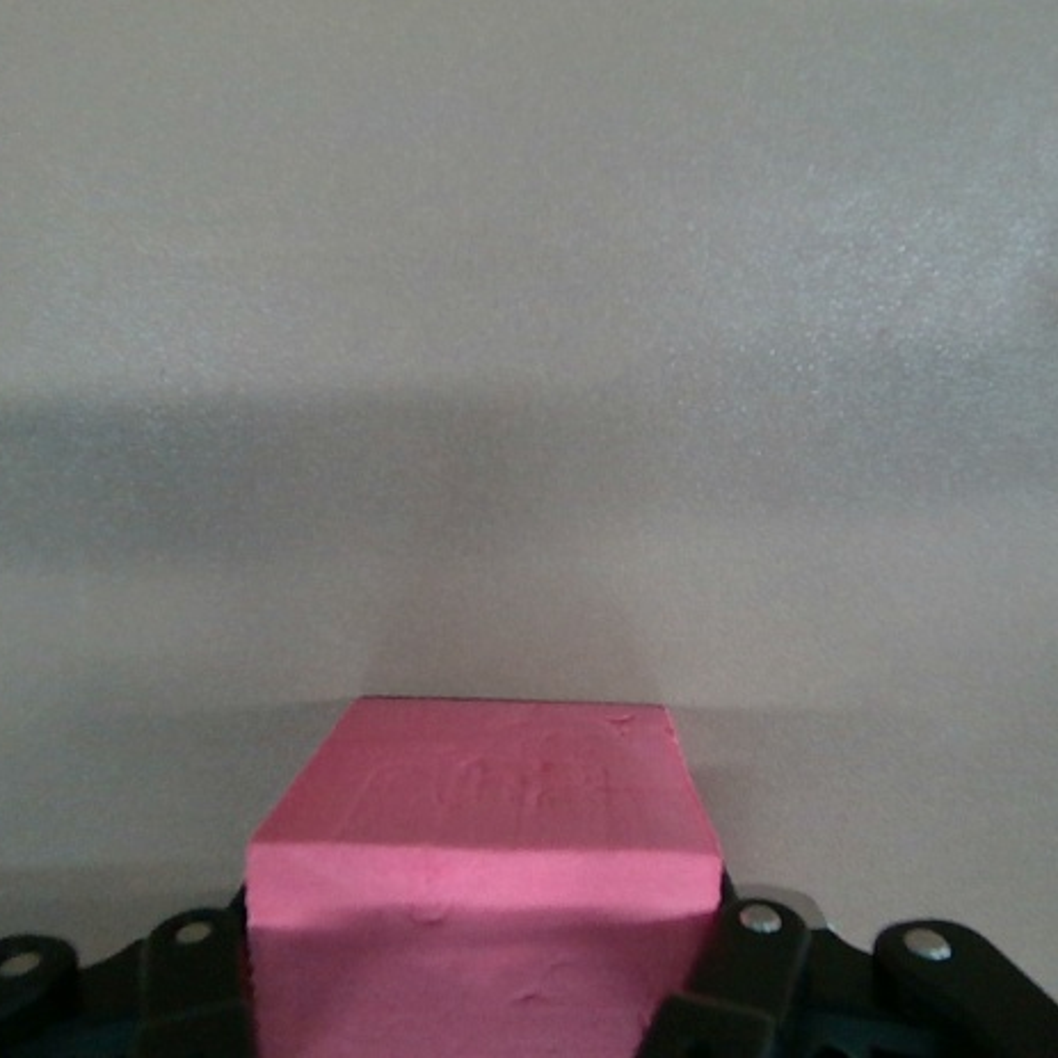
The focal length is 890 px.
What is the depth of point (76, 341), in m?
0.16
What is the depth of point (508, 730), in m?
0.15
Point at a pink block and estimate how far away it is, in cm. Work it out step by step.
Pixel: (483, 880)
Edges: (247, 878), (718, 878)
Apparent size = 718 - 247 = 471 px
Physical size ~ 5.9 cm
Distance from the camera = focal length * physical size / apparent size = 890 * 5.9 / 471 = 11.1 cm
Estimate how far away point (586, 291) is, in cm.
15.7
